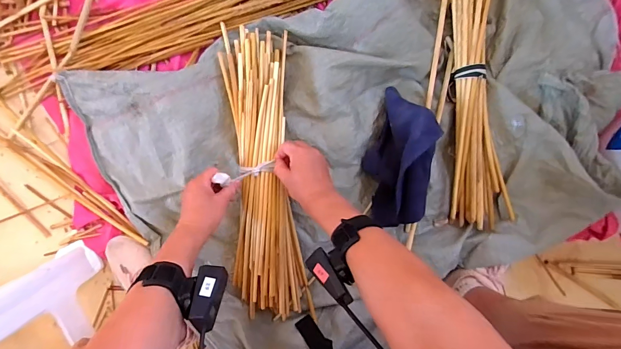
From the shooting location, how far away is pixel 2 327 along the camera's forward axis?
1.420 ft

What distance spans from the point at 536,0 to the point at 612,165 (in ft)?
1.02

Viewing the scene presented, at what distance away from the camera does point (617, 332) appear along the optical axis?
280 millimetres

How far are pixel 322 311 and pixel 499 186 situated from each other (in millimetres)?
383

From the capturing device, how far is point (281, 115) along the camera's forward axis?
54.8 cm

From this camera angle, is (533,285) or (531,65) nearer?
(531,65)

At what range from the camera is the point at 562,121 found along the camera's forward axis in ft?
1.81

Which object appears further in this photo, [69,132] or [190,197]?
[69,132]

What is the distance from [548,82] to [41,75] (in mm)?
876

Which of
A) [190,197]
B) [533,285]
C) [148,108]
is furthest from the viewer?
[533,285]

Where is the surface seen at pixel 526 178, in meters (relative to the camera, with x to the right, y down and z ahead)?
(0.385, 0.007, 0.578)

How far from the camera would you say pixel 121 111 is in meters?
0.55

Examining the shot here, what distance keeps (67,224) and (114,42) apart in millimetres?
347

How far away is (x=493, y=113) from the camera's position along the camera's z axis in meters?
0.58

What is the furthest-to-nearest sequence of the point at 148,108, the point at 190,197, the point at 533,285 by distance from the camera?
the point at 533,285 → the point at 148,108 → the point at 190,197

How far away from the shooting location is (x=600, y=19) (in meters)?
0.56

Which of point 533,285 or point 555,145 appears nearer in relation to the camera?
point 555,145

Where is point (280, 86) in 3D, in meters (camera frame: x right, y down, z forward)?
(-0.050, -0.147, 0.544)

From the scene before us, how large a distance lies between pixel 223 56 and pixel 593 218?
2.238ft

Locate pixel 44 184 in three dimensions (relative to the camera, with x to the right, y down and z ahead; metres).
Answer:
(-0.497, 0.019, 0.606)

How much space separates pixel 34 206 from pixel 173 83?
36.4 centimetres

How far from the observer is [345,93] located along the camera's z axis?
1.849 ft

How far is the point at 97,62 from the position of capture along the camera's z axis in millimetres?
562
